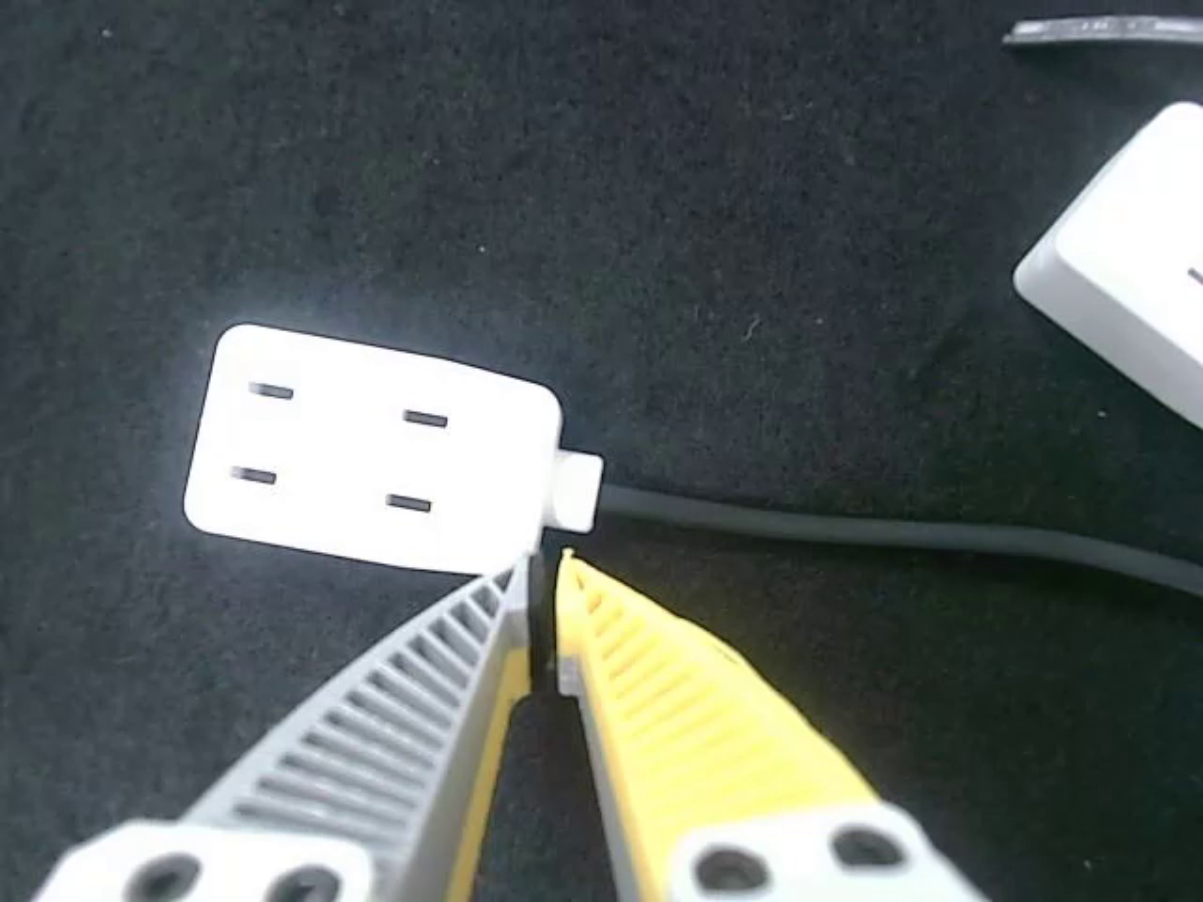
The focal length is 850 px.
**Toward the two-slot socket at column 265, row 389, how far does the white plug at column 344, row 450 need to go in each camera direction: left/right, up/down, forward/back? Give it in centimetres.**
1.2 cm to the left; 0.9 cm up; 0.1 cm forward

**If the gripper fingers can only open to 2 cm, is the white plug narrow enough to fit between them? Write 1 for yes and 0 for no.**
0

